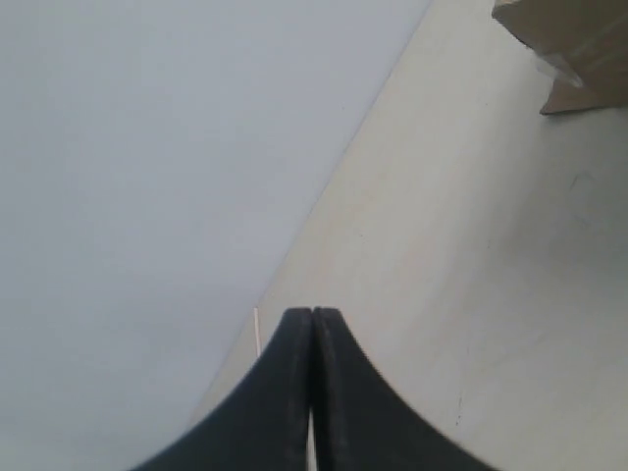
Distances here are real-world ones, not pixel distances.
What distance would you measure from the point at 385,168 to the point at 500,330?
28.3 centimetres

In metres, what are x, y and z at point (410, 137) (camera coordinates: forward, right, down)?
(0.540, 0.110, -0.085)

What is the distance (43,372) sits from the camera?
78.5 centimetres

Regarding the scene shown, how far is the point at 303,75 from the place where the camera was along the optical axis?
0.641 m

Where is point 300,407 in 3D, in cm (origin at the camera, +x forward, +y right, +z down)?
(7.6, -0.2, 3.0)

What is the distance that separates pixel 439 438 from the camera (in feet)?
0.221

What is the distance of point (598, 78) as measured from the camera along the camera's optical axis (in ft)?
0.919

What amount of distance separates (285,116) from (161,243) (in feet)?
0.864

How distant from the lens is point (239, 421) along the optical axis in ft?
0.229

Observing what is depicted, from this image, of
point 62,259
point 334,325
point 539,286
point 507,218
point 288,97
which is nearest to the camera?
point 334,325

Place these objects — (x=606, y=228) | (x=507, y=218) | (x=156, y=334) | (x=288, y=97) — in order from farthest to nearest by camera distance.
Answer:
1. (x=156, y=334)
2. (x=288, y=97)
3. (x=507, y=218)
4. (x=606, y=228)

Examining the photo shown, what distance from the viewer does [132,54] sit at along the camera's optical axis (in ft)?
1.921

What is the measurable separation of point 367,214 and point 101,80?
0.360 m

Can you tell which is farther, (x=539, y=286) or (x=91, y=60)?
(x=91, y=60)

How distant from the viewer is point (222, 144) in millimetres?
664

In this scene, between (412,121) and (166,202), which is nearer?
(412,121)

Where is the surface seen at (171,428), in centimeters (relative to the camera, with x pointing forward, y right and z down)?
(90.9, -26.3, 40.0)

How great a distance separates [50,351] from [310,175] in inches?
19.53

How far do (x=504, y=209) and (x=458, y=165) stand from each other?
0.281 ft

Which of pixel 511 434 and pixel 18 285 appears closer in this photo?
pixel 511 434

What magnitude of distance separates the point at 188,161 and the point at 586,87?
0.499 m

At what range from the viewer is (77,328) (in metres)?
0.758

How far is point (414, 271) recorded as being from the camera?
436mm
